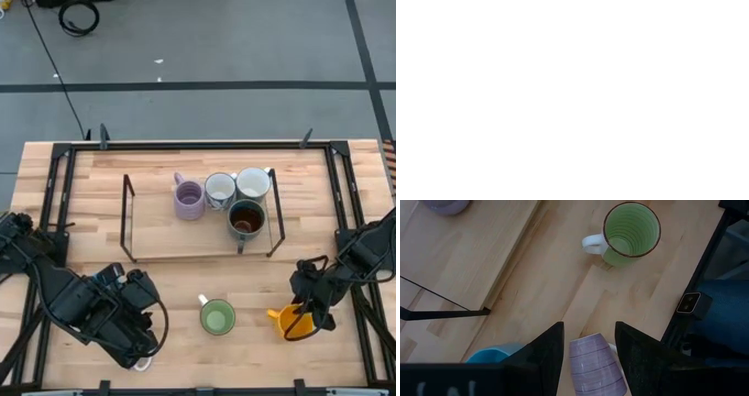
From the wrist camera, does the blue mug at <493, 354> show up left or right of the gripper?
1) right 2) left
2

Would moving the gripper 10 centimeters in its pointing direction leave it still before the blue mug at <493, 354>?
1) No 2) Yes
2

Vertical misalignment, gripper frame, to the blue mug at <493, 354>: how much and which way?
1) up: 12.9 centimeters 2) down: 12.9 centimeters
2

